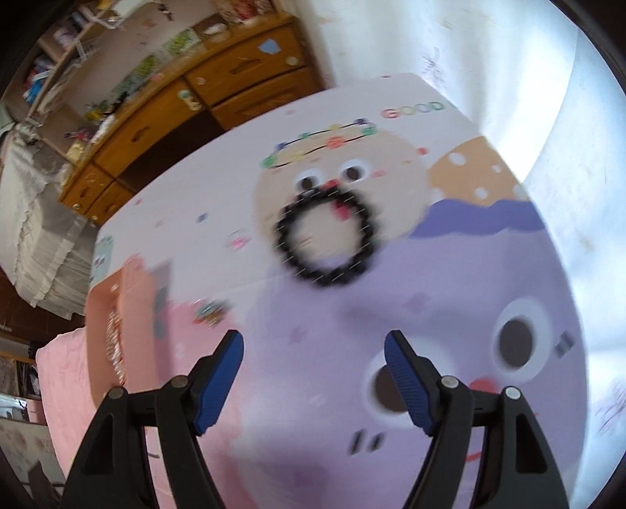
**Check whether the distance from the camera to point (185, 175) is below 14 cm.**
no

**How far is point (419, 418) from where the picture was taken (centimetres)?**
6.5

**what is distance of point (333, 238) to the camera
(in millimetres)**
195

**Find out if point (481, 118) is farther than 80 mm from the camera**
yes

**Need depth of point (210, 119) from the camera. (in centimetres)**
61.8

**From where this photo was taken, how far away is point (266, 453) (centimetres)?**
15.4

